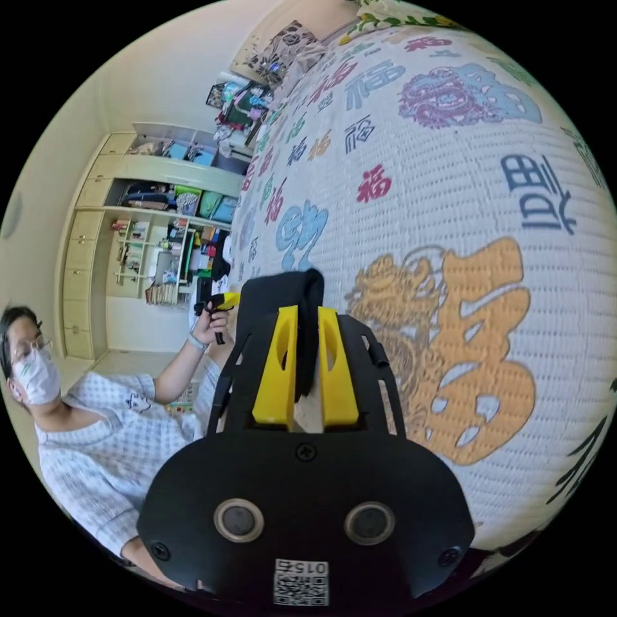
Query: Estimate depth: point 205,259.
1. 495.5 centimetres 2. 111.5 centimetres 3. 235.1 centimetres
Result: 3.
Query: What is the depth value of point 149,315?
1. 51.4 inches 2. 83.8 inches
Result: 2.
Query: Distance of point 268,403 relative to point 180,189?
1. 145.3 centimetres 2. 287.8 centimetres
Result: 2.
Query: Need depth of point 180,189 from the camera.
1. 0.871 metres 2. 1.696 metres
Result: 2.
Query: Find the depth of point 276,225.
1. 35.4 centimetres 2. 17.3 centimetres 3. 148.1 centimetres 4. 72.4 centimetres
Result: 1.
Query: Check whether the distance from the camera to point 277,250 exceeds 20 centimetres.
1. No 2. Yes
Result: 2.
